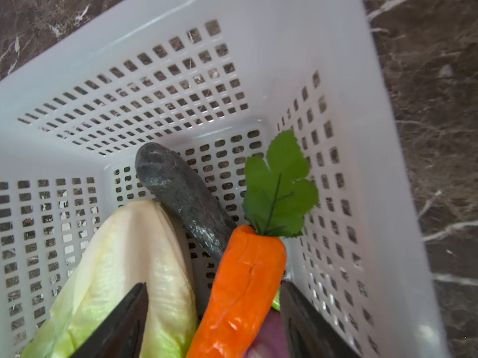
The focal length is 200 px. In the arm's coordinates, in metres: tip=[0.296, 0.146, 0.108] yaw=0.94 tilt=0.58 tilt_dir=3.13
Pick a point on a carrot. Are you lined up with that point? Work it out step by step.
Carrot: at (240, 279)
Going straight down, the gripper lands at: (228, 266)
Error right in the image ≈ 0.008 m
Error up in the image ≈ -0.005 m
Image right, in the arm's axes = (cos(yaw), sin(yaw)) = (cos(0.94), sin(0.94)) = (0.590, 0.808)
Image up, in the arm's axes = (-sin(yaw), cos(yaw)) = (-0.808, 0.590)
Move = error right × image right + error up × image up = 0.008 × (0.590, 0.808) + (-0.005) × (-0.808, 0.590) = (0.009, 0.004) m
Goal = tip + move = (0.296, 0.146) + (0.009, 0.004) = (0.305, 0.150) m
Distance to move = √(0.009² + 0.004²) = 0.010 m
Lined up (within 0.02 m)? 0.010 < 0.02, so yes
